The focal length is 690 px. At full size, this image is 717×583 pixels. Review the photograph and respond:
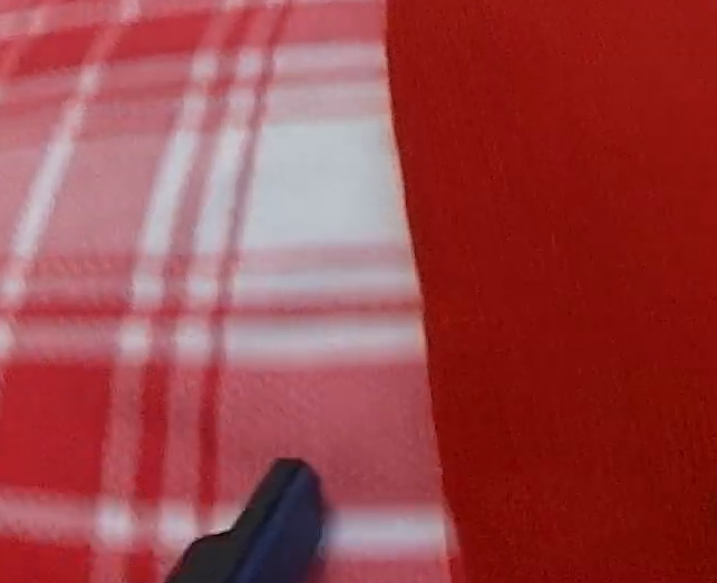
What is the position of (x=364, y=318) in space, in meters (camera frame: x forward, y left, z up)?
(0.138, -0.001, -0.005)

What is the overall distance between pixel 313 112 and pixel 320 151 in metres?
0.013

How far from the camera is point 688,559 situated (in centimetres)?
10.1

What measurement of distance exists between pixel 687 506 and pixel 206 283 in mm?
106

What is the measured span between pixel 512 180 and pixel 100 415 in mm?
103

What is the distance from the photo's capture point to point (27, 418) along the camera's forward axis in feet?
0.442

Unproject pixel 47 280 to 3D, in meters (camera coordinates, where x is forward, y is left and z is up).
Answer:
(0.152, 0.075, 0.003)

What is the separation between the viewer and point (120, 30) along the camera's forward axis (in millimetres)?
200

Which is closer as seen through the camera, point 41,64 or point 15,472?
point 15,472

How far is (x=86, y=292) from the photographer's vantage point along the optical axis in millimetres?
148

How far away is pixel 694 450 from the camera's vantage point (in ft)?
0.365

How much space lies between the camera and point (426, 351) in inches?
5.20

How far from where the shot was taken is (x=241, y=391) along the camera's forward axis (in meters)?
0.133

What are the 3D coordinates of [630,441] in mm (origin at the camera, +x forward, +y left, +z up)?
(115, -49, -28)

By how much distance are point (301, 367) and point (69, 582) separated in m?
0.065

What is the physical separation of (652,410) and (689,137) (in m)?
0.073

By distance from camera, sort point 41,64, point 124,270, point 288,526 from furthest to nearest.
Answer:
point 41,64, point 124,270, point 288,526

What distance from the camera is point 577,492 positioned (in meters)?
0.112

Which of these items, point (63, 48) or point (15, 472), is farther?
point (63, 48)

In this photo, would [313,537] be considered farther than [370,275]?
No

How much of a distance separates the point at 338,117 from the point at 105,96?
0.236ft

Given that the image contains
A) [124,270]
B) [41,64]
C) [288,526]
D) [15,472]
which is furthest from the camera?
[41,64]

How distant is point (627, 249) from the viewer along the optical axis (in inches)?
5.30
